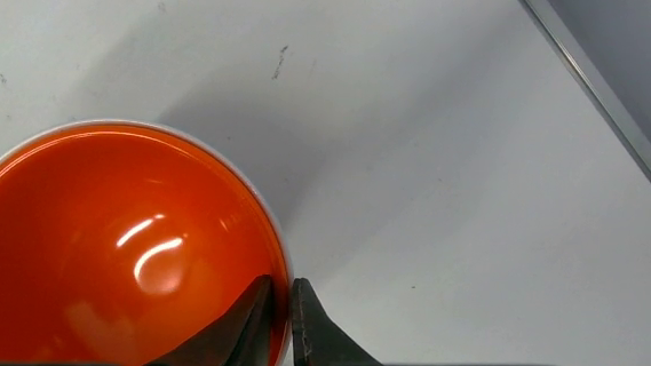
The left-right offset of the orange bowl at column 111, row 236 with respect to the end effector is 6.8 centimeters to the left.
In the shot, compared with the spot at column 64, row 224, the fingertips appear lower.
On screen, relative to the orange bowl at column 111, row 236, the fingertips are lower.
